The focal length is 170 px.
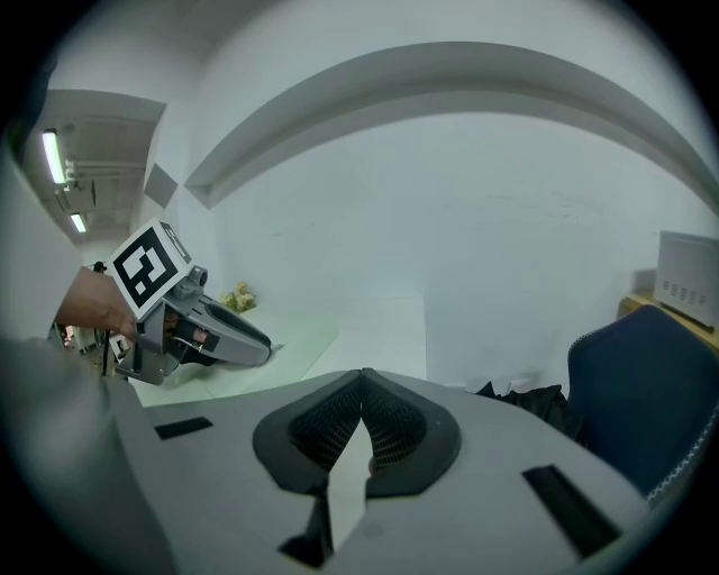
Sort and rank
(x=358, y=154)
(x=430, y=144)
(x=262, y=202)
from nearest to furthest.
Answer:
1. (x=430, y=144)
2. (x=358, y=154)
3. (x=262, y=202)

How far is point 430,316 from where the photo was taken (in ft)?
1.677

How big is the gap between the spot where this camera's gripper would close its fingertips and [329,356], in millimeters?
198

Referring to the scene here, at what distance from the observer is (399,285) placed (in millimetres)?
521

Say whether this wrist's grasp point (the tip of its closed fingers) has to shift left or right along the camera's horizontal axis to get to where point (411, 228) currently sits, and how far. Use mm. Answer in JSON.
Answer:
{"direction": "right", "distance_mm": 154}

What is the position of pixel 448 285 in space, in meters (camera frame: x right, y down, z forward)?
(0.260, -0.005, 0.472)

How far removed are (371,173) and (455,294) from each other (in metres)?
0.445

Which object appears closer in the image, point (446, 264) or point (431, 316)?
point (446, 264)

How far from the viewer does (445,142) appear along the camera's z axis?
1.203 ft

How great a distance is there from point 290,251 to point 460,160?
0.641 m

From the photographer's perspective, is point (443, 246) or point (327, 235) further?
point (327, 235)

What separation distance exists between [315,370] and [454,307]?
0.432m

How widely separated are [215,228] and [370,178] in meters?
0.912

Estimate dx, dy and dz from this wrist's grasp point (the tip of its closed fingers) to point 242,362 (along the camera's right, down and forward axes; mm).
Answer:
(-125, 30, 52)

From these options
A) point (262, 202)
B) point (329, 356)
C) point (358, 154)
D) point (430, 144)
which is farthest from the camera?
point (262, 202)

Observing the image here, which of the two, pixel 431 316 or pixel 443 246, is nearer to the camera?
pixel 443 246

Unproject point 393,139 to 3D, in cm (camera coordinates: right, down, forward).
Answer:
(9.8, -44.0, 40.9)

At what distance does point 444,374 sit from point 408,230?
20.22 inches

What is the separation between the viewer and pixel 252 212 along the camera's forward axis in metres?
0.646

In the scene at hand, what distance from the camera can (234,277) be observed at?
2.603ft

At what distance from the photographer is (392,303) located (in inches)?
19.61

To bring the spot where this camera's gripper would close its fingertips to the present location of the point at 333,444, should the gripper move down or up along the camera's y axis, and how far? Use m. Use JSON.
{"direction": "down", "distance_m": 0.026}

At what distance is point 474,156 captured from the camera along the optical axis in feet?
1.156

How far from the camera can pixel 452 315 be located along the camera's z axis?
0.488 metres

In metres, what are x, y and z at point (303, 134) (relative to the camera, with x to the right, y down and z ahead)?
(-0.209, -0.565, 0.484)

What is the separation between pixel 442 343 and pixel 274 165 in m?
0.911

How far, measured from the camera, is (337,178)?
49.5 cm
